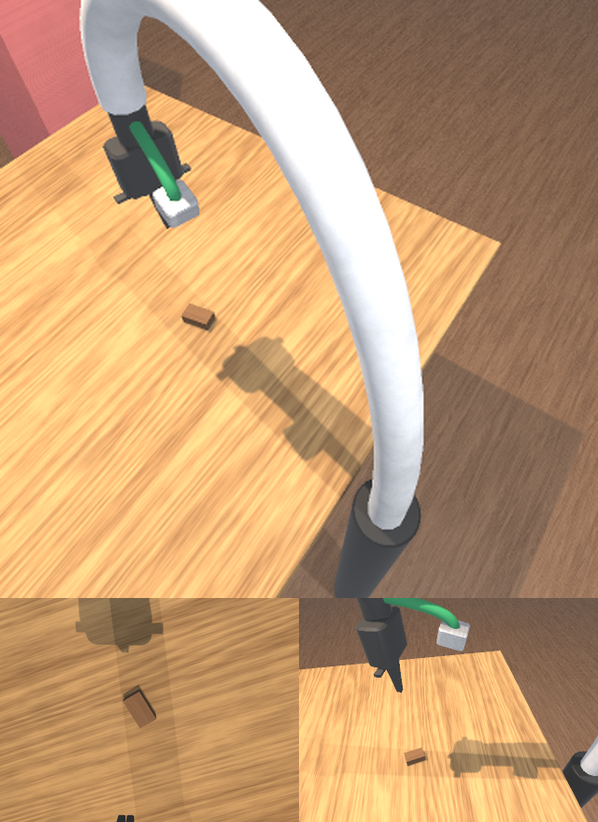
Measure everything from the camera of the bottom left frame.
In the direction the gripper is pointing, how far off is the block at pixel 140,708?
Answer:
About 21.5 cm
